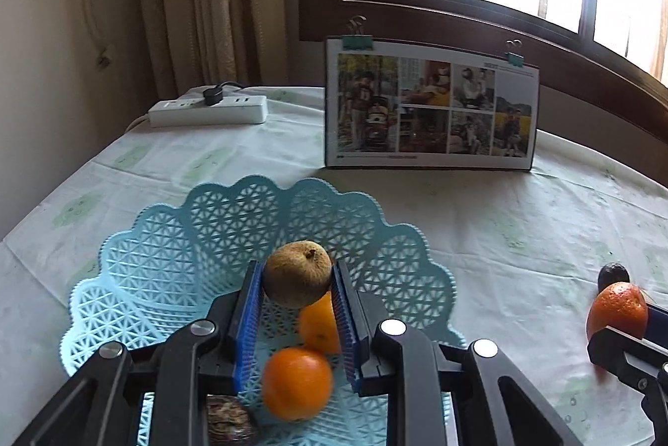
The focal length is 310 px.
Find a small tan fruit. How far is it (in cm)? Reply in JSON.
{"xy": [296, 275], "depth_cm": 11.0}
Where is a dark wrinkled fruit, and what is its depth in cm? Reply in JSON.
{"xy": [233, 430], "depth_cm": 11.0}
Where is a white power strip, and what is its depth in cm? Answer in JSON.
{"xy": [241, 109], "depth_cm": 42.3}
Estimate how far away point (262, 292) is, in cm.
11.6
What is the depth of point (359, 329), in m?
0.079
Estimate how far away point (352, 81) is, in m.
0.302
